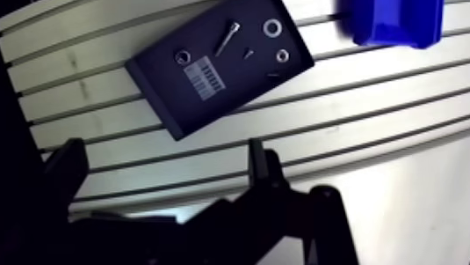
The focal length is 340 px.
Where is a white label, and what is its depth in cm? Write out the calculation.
Pixel: (207, 84)
Edge pixels: (195, 62), (214, 93)
Span in the image = sqrt((214 - 195)^2 + (93 - 62)^2) = 36 px
True span: about 4.8 cm
Distance = focal length * true span / span in the image = 340 * 4.8 / 36 = 45.3 cm
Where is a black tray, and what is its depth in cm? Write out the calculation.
Pixel: (232, 79)
Edge pixels: (147, 101), (291, 20)
Span in the image = sqrt((291 - 147)^2 + (101 - 20)^2) = 165 px
True span: about 21.0 cm
Distance = focal length * true span / span in the image = 340 * 21.0 / 165 = 43.3 cm
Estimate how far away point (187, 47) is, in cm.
42.8
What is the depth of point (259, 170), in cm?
13.6
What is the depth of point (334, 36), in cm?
42.8
